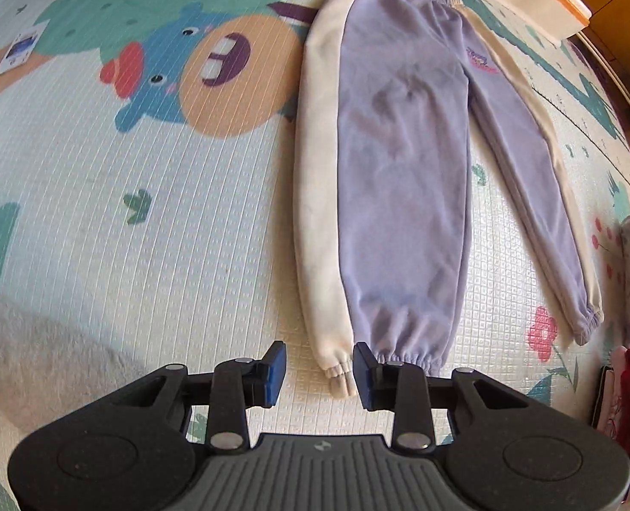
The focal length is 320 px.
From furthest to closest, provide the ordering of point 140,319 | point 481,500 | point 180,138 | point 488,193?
point 488,193
point 180,138
point 140,319
point 481,500

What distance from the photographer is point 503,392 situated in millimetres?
70

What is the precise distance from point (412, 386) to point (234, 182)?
0.176 meters

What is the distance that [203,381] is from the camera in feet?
0.279

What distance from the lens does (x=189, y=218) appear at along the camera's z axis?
19.7 cm

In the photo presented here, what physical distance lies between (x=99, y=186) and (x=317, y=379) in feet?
0.662

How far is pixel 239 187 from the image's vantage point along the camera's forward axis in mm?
209

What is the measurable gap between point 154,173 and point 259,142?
0.077 m

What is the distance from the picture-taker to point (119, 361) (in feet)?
0.547

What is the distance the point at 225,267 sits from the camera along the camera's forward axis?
19.7cm

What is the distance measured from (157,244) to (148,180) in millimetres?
47

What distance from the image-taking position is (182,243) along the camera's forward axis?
0.634ft

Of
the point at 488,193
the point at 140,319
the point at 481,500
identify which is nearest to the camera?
the point at 481,500

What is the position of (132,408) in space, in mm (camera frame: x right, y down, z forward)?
(-43, 35, 59)

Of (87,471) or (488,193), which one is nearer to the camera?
(87,471)

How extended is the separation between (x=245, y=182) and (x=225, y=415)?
0.565ft

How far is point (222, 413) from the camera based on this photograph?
2.56 inches

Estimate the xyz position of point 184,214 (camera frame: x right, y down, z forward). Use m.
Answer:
(-0.086, -0.027, 0.197)

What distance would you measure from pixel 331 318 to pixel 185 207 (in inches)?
4.67

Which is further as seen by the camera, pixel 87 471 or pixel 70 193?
pixel 70 193

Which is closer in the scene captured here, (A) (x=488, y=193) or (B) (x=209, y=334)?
(B) (x=209, y=334)

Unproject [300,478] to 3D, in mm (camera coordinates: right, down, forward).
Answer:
(-3, 38, 46)

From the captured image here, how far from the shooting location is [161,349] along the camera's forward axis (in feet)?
0.575
